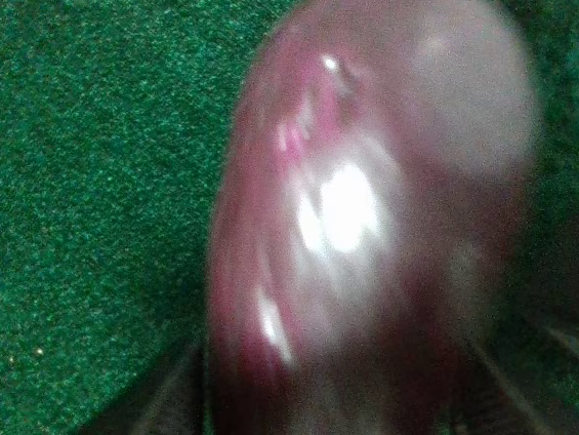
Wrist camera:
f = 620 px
### what is distance of pixel (280, 379) to the camera
Reply in plain English.
The distance between the lens and pixel (280, 379) is 10.6cm.

### Is pixel (140, 329) less than 20cm away from where the picture was taken? Return a boolean.
True

### What distance is pixel (198, 131) from the camera at? Reply in plain English.
In this image, the depth of pixel (198, 131) is roughly 15.1cm.

### Check whether the distance from the camera to pixel (195, 95) exceeds 30cm. Return a boolean.
False

### How far is pixel (294, 233) from me, looking through this camera? Reply in plain English.
Seen from the camera, pixel (294, 233) lies at a depth of 10.8cm.

### how far away is pixel (574, 8) from the camera in this shot
Reply in plain English.
Seen from the camera, pixel (574, 8) lies at a depth of 16.5cm.

### If I'm looking through this camera, how far away is pixel (105, 199)? Reply in plain English.
The camera's distance to pixel (105, 199) comes out to 15.2cm.

### What's the distance between pixel (195, 95) and pixel (198, 131)? Reply in plain English.
From pixel (195, 95) to pixel (198, 131) it is 0.9cm.

